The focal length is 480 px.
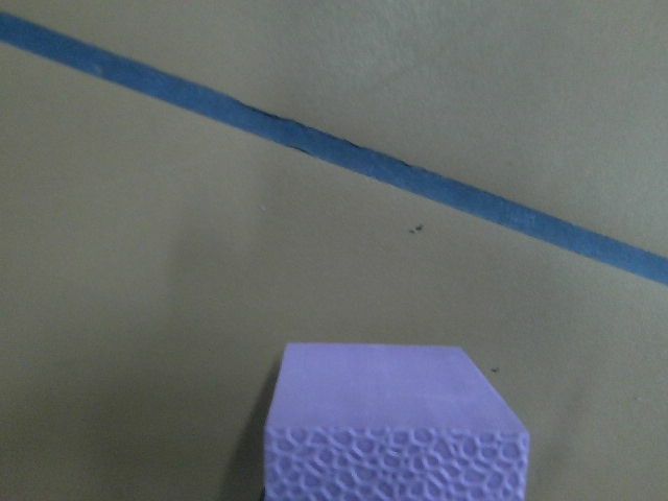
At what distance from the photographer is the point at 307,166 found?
0.582ft

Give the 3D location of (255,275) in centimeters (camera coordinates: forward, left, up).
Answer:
(18.0, 3.0, -1.0)

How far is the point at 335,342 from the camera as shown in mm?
184

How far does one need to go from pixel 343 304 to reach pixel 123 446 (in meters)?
0.099

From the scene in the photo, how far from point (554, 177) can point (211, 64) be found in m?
0.134

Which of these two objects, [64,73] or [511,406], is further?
[511,406]

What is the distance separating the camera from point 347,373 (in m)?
0.148

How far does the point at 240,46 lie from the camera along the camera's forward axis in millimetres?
172

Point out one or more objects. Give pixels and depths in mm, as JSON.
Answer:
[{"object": "purple block", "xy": [397, 427], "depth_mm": 112}]

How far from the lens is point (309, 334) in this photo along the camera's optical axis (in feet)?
0.601

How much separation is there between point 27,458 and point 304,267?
127mm

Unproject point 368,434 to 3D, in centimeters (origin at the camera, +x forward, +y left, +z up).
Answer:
(11.0, -0.8, -4.2)

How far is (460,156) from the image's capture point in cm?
18.0

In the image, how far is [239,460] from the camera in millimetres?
186

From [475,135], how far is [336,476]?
12.8 centimetres

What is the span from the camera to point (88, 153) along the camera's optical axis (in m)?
0.172
